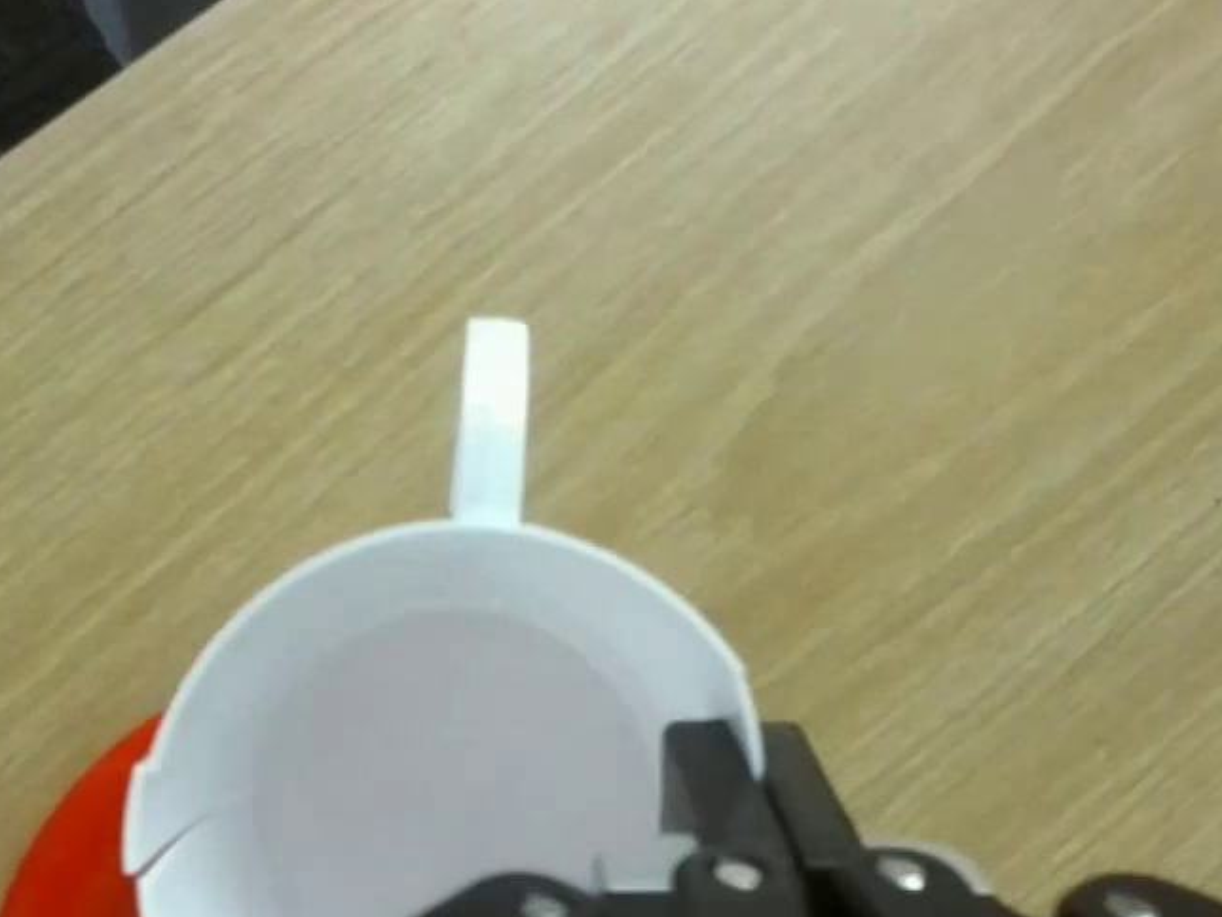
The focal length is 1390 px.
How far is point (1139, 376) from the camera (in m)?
0.300
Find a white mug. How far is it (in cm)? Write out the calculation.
Location: (407, 745)
Opposite edges: (125, 864), (611, 553)
Apparent size = √((611 - 125)² + (864 - 553)²) = 577 px
Physical size ≈ 7.3 cm
Distance from the camera = focal length × physical size / apparent size = 1390 × 7.3 / 577 = 17.6 cm
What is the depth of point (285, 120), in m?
0.266
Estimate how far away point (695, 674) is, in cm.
17.4
